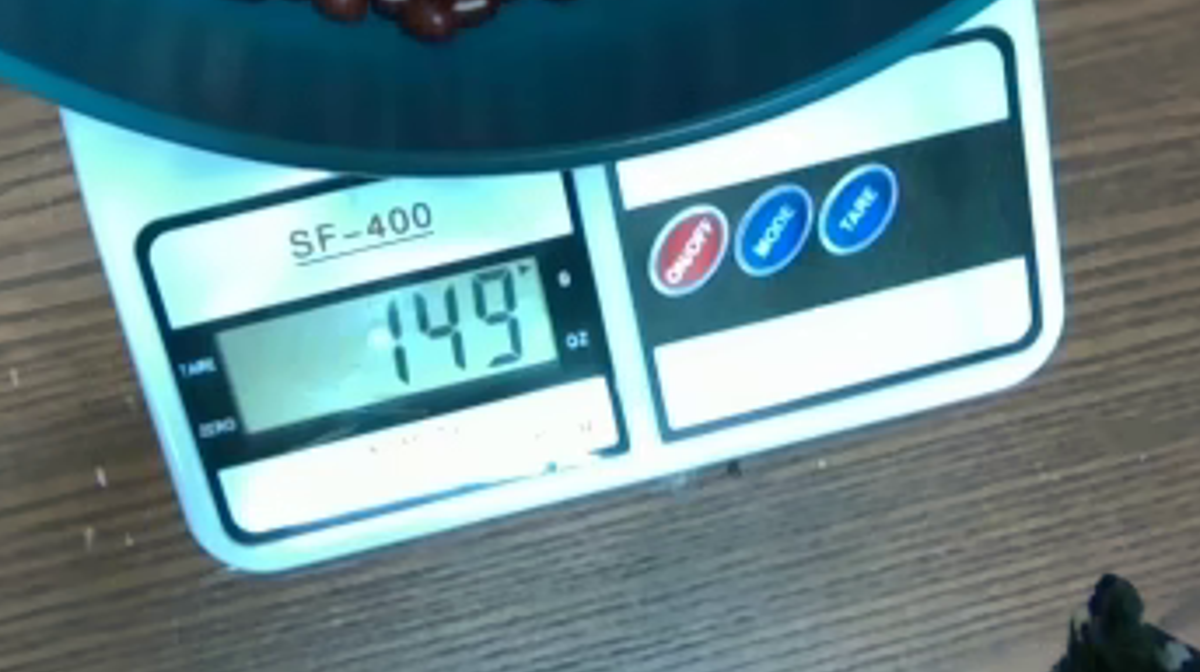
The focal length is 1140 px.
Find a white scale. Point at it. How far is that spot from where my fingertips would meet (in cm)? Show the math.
Where the fingertips would meet: pixel (529, 671), depth ≈ 9.5 cm
White scale: pixel (446, 351), depth ≈ 18.4 cm
Ahead = object depth - fingertip depth = 18.4 - 9.5 = 8.9 cm
Right of the fingertips ≈ -1.4 cm
Down from the fingertips ≈ -2.0 cm
Straight-line distance = √(ahead² + right² + down²) = √(8.9² + (-1.4)² + (-2.0)²) = 9.2 cm
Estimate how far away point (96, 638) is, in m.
0.202
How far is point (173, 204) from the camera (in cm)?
17.5
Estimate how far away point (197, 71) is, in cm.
11.2
